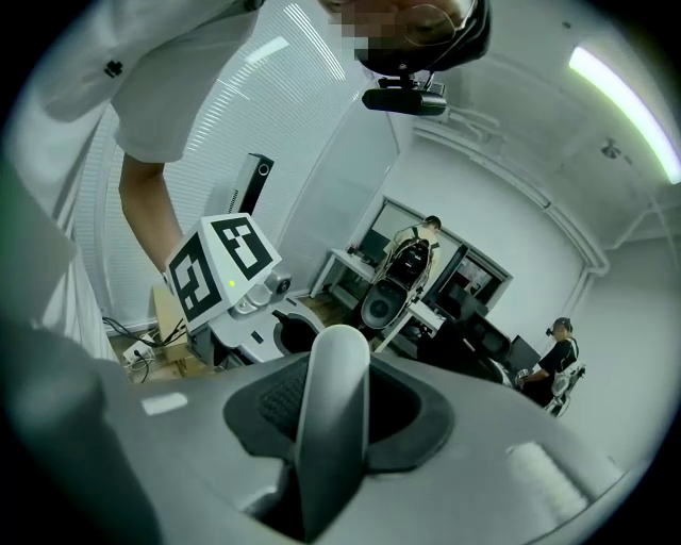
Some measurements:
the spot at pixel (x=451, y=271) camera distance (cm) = 208.5
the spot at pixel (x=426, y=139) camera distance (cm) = 189.2
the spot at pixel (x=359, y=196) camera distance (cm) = 182.7
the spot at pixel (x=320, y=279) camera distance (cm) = 219.8
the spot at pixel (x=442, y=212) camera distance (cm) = 196.9
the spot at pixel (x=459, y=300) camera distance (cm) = 169.9
